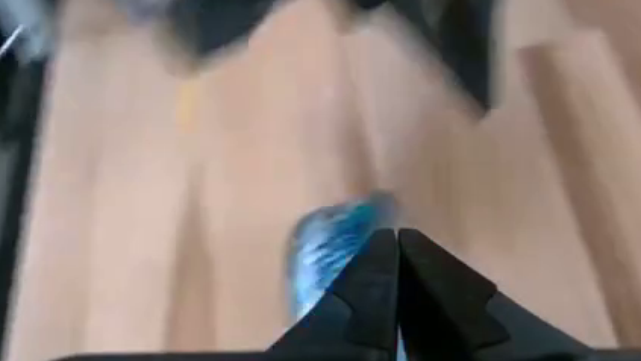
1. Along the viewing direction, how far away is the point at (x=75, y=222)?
313 millimeters
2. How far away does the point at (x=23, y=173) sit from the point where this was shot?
344 millimeters
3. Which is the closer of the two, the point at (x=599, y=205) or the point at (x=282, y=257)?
The point at (x=599, y=205)
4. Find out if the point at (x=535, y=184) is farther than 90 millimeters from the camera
Yes
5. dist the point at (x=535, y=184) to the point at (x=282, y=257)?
131 millimeters
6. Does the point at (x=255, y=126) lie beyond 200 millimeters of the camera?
Yes
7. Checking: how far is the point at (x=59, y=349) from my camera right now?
281 millimeters
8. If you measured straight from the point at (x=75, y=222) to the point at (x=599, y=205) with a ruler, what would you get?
294 millimeters
